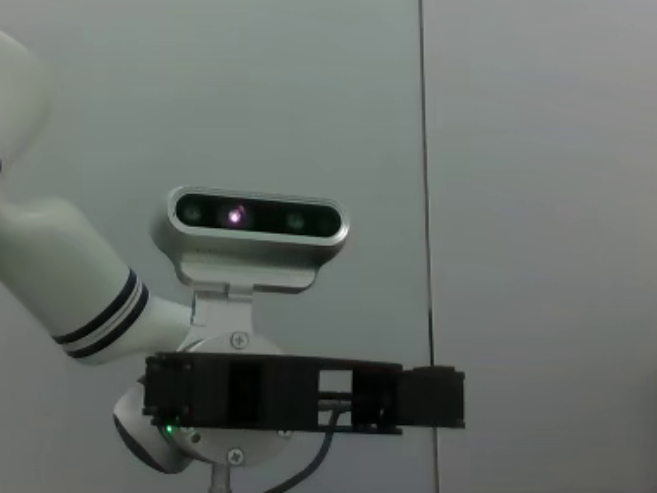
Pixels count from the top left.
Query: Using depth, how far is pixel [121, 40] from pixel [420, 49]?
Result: 8.7 in
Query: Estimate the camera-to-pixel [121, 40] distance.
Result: 29.9 in
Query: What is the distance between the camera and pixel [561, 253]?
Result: 32.0 in
